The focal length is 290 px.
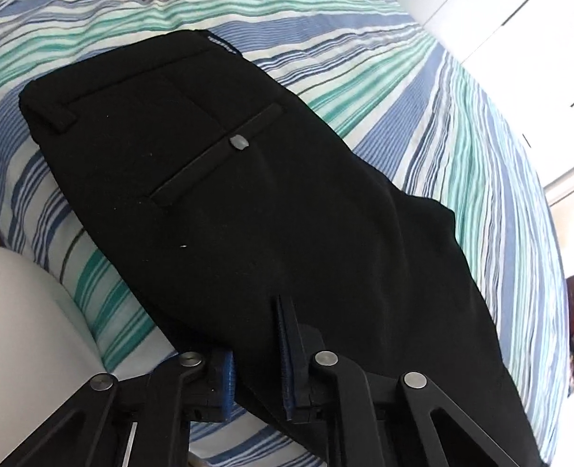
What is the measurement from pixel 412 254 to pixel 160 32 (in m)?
0.30

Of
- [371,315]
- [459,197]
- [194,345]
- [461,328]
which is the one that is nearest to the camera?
[194,345]

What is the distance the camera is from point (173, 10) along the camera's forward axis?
9.23 inches

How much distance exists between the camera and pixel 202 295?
101 mm

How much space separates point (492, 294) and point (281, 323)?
374 millimetres

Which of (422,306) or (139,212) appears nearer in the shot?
(139,212)

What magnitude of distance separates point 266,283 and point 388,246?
0.11m

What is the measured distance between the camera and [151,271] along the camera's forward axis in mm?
99

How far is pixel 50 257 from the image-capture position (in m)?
0.12

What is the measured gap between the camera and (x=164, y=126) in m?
0.13

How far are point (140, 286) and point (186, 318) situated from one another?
0.02 m

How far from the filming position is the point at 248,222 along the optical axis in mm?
134

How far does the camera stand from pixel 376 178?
0.22 metres

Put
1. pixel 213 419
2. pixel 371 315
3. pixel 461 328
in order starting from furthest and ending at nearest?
pixel 461 328 → pixel 371 315 → pixel 213 419

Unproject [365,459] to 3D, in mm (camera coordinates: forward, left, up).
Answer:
(43, -17, -45)

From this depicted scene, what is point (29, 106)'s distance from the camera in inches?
3.58

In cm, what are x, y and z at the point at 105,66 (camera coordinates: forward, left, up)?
(12.3, 10.2, 9.7)

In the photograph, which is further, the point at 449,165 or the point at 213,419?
the point at 449,165

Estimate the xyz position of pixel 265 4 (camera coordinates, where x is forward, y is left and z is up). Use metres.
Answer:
(0.335, 0.021, 0.343)

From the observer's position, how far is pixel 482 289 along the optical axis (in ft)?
1.02

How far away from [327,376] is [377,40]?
2.060 ft

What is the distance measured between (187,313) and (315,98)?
258 mm

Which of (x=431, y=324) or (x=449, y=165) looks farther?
(x=449, y=165)
